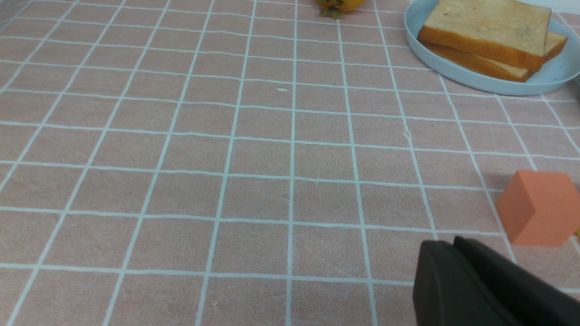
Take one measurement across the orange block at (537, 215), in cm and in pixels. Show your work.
True size: about 4.9 cm
Endpoints: (536, 245), (539, 171)
Size in the image = sqrt((539 - 536)^2 + (245 - 171)^2) = 74 px
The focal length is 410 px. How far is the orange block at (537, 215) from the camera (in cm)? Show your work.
Distance = focal length * true size / size in the image = 410 * 4.9 / 74 = 27.1 cm
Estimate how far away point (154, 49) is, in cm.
40.2
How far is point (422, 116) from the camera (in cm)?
36.6
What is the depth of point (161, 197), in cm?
28.0
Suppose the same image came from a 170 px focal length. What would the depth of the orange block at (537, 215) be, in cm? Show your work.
Distance = focal length * true size / size in the image = 170 * 4.9 / 74 = 11.3 cm
